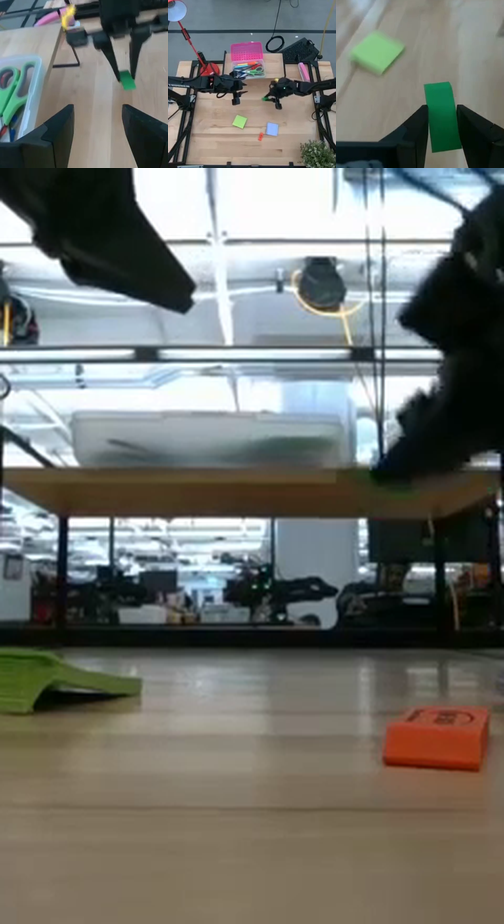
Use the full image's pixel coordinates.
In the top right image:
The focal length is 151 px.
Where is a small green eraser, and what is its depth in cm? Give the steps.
Position in the image: (441, 116)
Edges: (437, 82), (446, 150)
Size in the image = sqrt((446 - 437)**2 + (150 - 82)**2) = 69 px
Physical size ~ 4.7 cm
Depth = focal length * physical size / size in the image = 151 * 4.7 / 69 = 10.3 cm
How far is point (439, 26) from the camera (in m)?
0.357
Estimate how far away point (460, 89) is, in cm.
25.4
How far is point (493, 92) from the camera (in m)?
0.250
